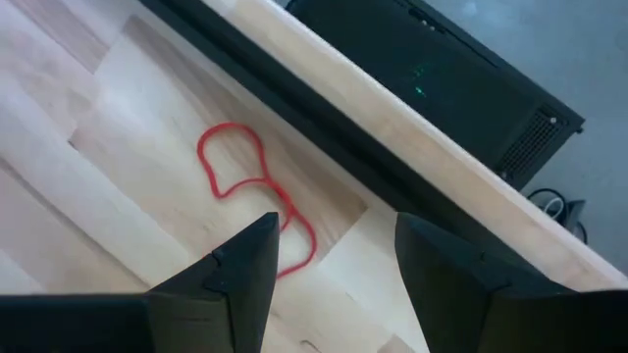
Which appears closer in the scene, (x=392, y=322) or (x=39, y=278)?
(x=392, y=322)

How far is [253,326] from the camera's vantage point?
76 mm

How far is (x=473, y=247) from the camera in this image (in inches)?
3.08

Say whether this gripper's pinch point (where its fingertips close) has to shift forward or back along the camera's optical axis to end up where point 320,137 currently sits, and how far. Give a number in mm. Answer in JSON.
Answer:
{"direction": "forward", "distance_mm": 42}

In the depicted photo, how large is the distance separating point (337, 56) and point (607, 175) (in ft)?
3.14

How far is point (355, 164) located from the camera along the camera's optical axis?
0.15m

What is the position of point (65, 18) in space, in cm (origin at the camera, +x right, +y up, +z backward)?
(-14.8, 9.5, -18.9)

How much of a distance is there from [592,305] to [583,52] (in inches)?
45.61

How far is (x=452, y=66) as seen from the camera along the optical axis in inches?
18.92

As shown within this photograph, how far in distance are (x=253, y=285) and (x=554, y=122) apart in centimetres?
54.2

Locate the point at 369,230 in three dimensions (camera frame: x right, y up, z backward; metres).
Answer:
(0.030, -0.029, -0.167)

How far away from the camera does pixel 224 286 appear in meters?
0.06

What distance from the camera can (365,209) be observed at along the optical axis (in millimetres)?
166

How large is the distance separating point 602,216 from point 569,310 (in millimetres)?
1023

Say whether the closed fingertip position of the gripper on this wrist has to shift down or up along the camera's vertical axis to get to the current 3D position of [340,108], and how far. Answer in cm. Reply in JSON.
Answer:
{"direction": "up", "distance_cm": 5.3}

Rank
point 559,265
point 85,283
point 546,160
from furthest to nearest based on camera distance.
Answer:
point 546,160, point 85,283, point 559,265

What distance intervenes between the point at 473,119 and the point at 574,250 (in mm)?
373

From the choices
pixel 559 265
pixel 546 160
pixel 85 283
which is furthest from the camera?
pixel 546 160

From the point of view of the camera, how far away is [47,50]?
7.56 inches

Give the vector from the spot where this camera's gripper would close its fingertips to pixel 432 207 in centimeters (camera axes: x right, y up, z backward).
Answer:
(4.4, 0.4, -3.5)

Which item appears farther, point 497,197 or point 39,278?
point 39,278

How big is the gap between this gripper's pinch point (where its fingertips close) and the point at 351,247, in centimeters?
6.4

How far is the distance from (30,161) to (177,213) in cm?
10.5

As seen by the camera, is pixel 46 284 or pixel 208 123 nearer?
pixel 208 123

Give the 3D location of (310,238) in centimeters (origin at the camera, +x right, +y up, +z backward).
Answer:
(-0.1, -3.4, -17.2)

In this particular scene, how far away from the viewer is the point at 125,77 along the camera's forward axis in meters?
0.18

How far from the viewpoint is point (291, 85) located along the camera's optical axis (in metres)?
0.15
